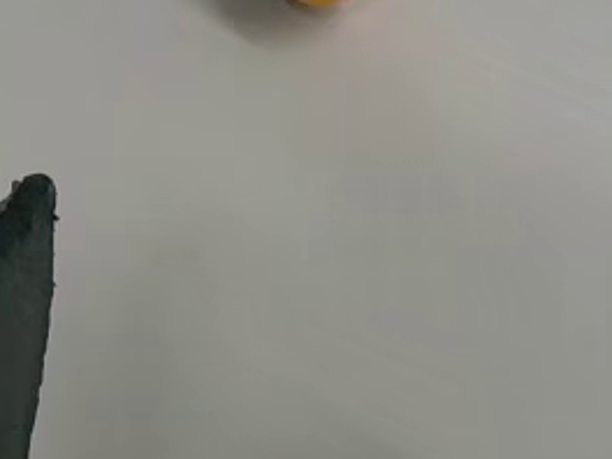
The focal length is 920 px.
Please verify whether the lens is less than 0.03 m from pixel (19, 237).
No

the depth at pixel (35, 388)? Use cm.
The depth is 9.1 cm.

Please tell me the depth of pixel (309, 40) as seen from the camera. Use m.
Its depth is about 0.176 m.

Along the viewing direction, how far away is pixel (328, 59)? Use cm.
17.5 cm.

